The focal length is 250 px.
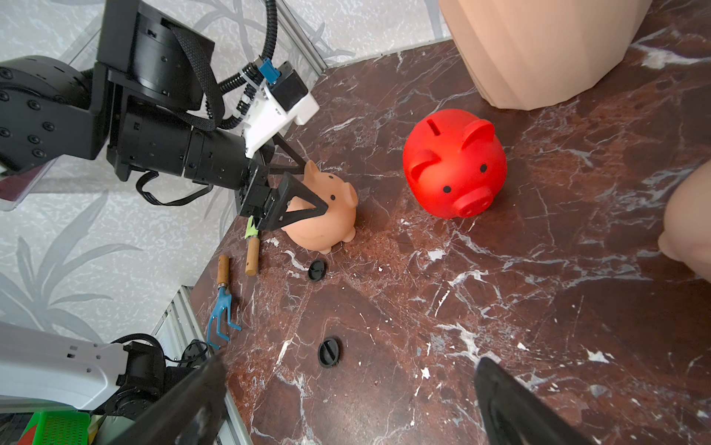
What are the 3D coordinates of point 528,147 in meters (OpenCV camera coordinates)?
(0.219, -0.087, 0.301)

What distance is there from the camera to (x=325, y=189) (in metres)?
0.350

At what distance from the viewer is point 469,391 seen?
23.9 centimetres

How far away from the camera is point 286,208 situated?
28.0cm

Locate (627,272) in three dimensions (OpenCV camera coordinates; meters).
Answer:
(0.238, 0.038, 0.211)

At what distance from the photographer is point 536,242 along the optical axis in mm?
257

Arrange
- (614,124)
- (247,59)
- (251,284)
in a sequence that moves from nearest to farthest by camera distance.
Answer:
(614,124) < (251,284) < (247,59)

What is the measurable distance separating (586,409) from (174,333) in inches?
29.17

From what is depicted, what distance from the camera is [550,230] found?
255 millimetres

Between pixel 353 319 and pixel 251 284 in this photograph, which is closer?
pixel 353 319

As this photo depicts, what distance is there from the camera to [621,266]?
8.45 inches

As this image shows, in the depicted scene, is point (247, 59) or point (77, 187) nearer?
point (77, 187)

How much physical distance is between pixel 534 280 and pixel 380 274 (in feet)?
0.565

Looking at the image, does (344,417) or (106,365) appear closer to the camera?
(344,417)

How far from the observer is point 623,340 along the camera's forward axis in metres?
0.197

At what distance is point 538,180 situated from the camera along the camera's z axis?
280 millimetres

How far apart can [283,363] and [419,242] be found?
10.41 inches

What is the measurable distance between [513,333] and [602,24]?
27.3 centimetres

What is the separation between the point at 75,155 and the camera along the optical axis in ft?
0.638

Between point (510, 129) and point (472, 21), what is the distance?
0.139 meters

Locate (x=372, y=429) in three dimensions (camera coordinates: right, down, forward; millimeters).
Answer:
(28, 210, 274)

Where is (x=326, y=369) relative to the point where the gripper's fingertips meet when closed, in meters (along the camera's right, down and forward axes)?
(-0.028, 0.132, 0.240)

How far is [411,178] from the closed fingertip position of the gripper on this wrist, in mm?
217

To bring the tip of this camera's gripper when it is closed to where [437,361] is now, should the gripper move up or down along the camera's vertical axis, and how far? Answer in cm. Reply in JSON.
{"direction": "down", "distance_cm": 8.5}

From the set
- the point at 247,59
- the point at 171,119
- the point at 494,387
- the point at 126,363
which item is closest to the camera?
the point at 494,387

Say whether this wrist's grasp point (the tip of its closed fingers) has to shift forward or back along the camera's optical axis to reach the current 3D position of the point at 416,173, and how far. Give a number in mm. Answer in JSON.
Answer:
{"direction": "forward", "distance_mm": 162}

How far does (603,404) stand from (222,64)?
842 mm
